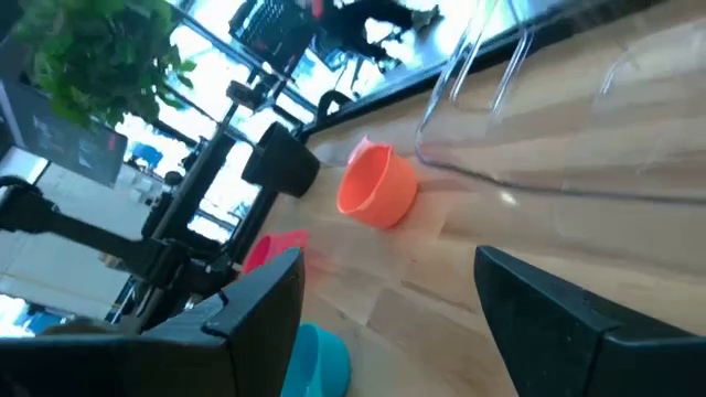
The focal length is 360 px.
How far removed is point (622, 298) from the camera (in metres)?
0.171

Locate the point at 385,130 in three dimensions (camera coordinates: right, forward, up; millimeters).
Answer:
(36, 487, 94)

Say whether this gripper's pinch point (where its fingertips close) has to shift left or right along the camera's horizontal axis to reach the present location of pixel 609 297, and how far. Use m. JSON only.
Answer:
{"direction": "right", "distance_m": 0.114}

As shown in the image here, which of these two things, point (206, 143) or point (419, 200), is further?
point (206, 143)

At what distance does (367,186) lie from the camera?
1.257 feet

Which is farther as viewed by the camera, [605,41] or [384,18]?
[384,18]

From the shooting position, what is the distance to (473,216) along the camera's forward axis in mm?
276

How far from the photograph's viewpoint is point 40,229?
61.7 centimetres

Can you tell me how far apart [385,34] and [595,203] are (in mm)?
3717

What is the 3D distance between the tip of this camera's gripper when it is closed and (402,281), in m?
0.206

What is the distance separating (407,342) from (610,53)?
25.3 cm

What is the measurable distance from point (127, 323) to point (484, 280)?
4.535ft

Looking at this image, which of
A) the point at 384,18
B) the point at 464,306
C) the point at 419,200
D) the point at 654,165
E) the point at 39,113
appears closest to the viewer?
the point at 654,165

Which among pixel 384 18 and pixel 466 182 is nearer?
pixel 466 182

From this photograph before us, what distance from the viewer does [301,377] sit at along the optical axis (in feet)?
1.054

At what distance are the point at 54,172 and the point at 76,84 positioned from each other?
291.8 centimetres

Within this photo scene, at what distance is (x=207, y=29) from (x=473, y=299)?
13.731 ft

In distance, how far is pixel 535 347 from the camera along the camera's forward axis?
0.076 meters

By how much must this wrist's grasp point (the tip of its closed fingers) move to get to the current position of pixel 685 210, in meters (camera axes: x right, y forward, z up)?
(0.145, 0.059, 0.014)

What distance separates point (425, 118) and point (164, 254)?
52.5cm

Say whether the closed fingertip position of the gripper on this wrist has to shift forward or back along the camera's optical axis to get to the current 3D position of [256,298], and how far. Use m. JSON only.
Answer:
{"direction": "back", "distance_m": 0.040}

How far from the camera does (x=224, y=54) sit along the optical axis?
367.8 cm

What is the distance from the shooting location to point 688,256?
15.9cm

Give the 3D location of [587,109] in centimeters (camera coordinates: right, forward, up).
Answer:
(15.5, 24.0, 6.1)

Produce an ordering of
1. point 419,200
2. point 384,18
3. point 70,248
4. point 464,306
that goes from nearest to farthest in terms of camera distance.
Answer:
point 464,306 → point 419,200 → point 70,248 → point 384,18

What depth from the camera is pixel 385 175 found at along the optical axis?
0.320m

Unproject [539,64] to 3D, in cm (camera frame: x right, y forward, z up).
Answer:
(15.4, 30.1, 11.5)
